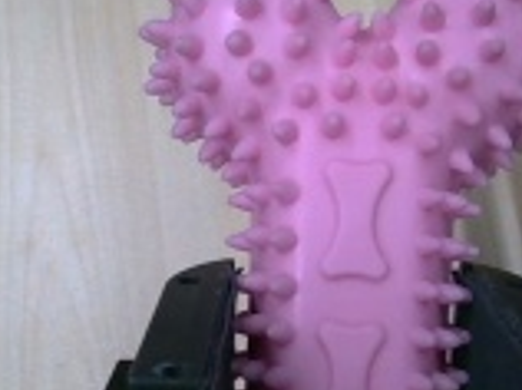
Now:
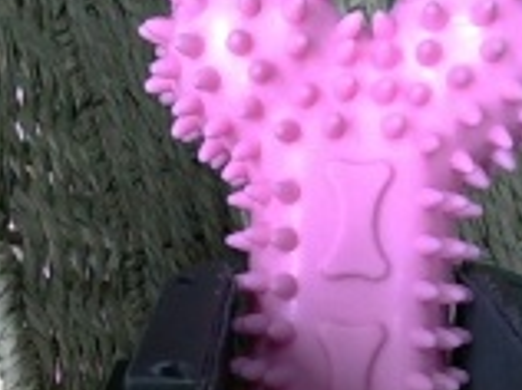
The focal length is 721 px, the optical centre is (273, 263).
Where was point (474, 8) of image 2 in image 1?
moved
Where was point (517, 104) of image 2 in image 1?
moved
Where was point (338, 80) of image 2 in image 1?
moved
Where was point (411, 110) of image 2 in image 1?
moved
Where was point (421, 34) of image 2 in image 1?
moved
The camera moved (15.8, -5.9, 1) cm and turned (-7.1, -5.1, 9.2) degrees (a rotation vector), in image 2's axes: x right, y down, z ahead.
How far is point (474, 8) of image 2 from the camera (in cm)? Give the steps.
Same point in image 1: it moved, so can't triangulate
Estimated depth ≈ 7.8 cm
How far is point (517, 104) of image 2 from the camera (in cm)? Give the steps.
Same point in image 1: it moved, so can't triangulate
Estimated depth ≈ 8.0 cm
